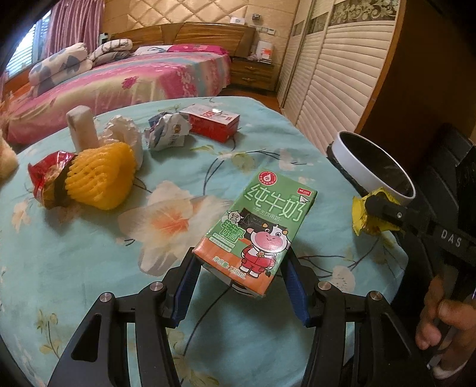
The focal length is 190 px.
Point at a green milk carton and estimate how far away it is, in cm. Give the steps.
Pixel: (262, 226)
Edge pixels: (225, 212), (289, 248)
Size in pixels = √((289 - 225)² + (248 - 212)²) = 73 px
Physical size ≈ 4.3 cm
Distance from the camera = focal length · physical size / size in pixels = 190 · 4.3 / 73 = 11.2 cm
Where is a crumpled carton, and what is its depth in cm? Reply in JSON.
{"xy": [168, 133], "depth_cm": 20.3}
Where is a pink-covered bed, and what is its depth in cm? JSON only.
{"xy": [134, 77], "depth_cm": 46.9}
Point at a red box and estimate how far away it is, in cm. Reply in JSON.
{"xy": [212, 123], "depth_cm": 23.8}
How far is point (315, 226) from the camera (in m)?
0.18
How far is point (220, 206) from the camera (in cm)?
17.5
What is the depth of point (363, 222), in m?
0.15
